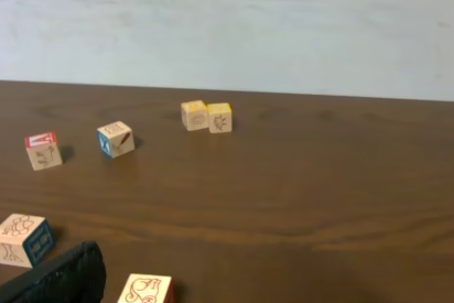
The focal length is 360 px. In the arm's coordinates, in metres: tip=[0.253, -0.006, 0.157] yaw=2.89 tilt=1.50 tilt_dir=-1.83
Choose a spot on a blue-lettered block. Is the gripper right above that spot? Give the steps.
Blue-lettered block: at (20, 240)
Where the gripper would land: below the picture
Offset right in the picture ≈ -0.193 m
Offset up in the picture ≈ 0.136 m
Picture right, in the arm's axes = (cos(yaw), sin(yaw)) = (cos(2.89), sin(2.89)) = (-0.969, 0.249)
Picture up, in the arm's axes = (-sin(yaw), cos(yaw)) = (-0.249, -0.969)
Move = offset right × picture right + offset up × picture up = -0.193 × (-0.969, 0.249) + 0.136 × (-0.249, -0.969) = (0.153, -0.180) m
Goal = tip + move = (0.253, -0.006) + (0.153, -0.180) = (0.406, -0.186) m
Length of the move = √(0.153² + (-0.180)²) = 0.236 m
Lined up (within 0.02 m)? 0.236 ≥ 0.02, so no
